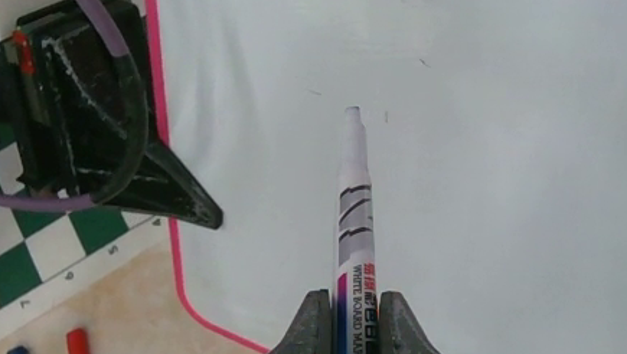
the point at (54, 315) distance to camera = 45.6 centimeters
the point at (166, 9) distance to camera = 28.7 centimeters
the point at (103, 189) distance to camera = 33.0 centimeters
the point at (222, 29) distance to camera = 28.1 centimeters
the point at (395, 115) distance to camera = 26.7 centimeters
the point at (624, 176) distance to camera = 23.6 centimeters
